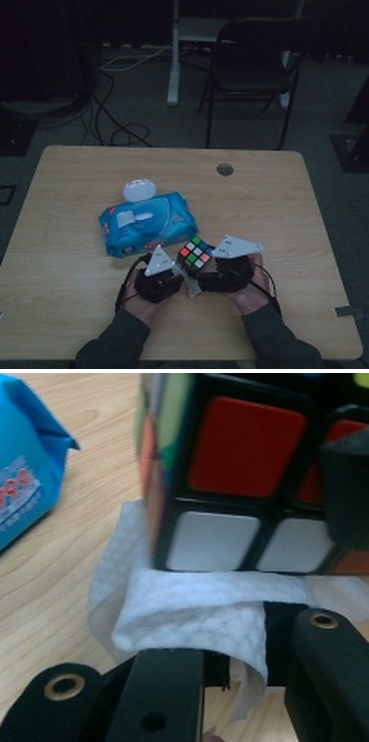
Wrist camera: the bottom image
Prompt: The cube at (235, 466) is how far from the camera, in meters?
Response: around 0.043 m

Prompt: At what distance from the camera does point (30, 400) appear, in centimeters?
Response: around 13.7 cm

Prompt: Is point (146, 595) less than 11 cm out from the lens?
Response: yes

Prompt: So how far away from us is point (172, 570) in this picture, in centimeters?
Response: around 6.6 cm

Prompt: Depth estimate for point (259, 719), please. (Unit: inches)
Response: around 4.7 in

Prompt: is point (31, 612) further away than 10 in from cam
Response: no

